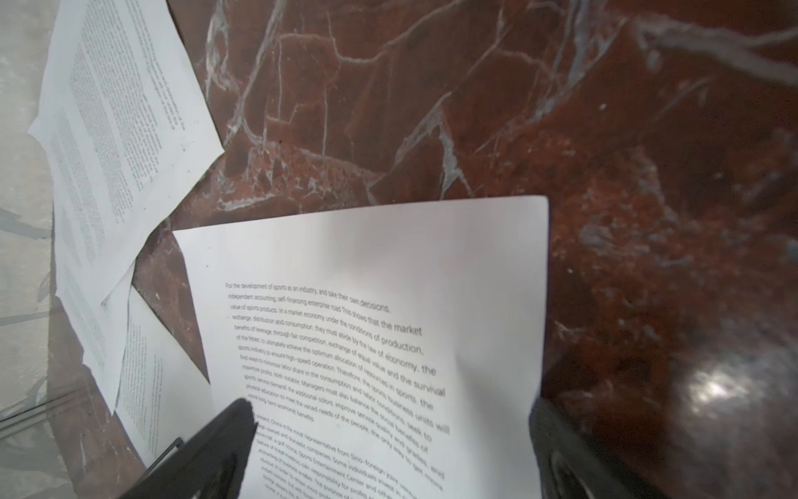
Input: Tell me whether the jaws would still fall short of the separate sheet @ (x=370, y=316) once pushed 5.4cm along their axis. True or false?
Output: False.
